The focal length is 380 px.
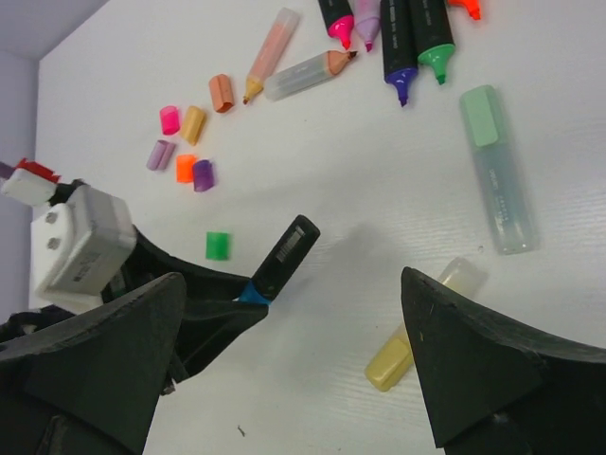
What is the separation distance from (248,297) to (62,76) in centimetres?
67.8

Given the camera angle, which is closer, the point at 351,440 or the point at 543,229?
the point at 543,229

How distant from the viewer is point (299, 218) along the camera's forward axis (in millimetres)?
289

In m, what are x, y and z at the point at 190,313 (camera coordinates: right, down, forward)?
(-0.076, 0.055, 0.249)

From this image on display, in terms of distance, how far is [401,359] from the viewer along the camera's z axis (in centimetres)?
27.5

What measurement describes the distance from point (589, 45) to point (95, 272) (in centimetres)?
32.3

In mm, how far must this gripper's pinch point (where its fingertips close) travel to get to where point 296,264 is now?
147

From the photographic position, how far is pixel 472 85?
274 millimetres

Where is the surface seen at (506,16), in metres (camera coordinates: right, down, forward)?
(0.144, -0.153, 0.264)

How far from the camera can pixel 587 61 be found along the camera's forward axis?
23.5cm

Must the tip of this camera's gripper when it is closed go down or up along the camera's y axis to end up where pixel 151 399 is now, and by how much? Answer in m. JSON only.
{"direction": "down", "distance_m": 0.034}

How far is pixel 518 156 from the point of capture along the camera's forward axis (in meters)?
0.253

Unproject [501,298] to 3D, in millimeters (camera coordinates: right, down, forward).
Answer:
(134, 46, 252)

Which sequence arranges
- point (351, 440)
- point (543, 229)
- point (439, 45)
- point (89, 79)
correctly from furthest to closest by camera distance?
point (89, 79)
point (351, 440)
point (439, 45)
point (543, 229)

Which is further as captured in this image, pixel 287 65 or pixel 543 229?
pixel 287 65

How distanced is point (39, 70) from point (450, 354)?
98.6cm

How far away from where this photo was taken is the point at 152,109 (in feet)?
1.697

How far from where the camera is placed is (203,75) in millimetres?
459

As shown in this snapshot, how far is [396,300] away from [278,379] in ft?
0.471

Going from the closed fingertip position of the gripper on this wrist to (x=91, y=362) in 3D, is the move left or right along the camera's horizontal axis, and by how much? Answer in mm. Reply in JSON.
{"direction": "left", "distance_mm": 43}

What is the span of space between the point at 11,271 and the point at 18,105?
341 millimetres

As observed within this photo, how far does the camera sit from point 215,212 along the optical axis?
0.426m

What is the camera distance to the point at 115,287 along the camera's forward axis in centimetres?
22.0

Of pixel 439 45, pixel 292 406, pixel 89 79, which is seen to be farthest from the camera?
pixel 89 79

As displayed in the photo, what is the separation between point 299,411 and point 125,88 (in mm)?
520

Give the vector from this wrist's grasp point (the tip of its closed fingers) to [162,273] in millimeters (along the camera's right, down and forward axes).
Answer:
(-96, 12, 116)

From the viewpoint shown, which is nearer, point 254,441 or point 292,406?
point 292,406
